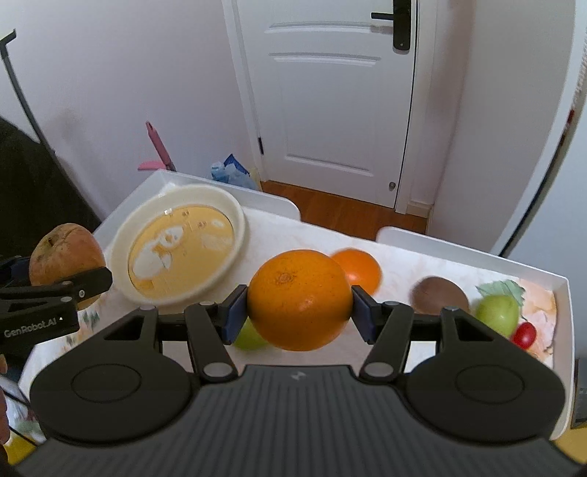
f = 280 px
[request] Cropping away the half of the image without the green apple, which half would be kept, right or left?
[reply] Right
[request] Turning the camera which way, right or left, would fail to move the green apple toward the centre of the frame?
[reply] Left
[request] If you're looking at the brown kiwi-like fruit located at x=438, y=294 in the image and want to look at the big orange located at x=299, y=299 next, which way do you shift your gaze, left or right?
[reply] Left
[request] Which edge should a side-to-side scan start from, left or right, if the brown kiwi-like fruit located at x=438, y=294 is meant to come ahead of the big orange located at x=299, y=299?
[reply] Right
